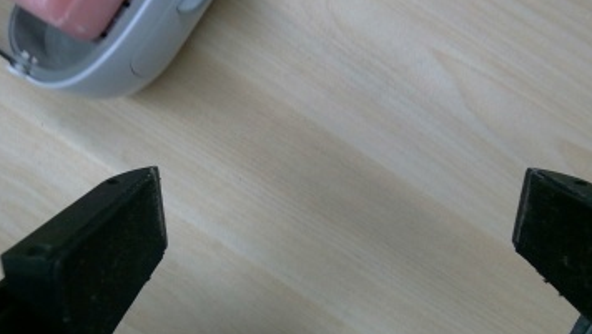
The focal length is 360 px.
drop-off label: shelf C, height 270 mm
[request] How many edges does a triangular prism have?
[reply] A triangular prism has nine edges.
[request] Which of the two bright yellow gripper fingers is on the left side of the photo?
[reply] The gripper fingers are black, not yellow, and one is at the left edge with the other at the right.
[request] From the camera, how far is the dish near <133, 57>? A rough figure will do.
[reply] about 6 inches
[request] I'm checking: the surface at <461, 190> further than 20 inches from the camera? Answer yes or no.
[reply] no
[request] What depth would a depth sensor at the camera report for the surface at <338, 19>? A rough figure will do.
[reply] about 8 inches
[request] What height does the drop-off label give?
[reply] 270 mm
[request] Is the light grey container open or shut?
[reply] It is open, at least on the part that can be seen.
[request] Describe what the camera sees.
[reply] Two dark gripper fingers come in from the left and right edges over a pale surface with a wood grain. At the top left is part of a rounded, light grey container with something pink in it. The space between the fingers is empty.
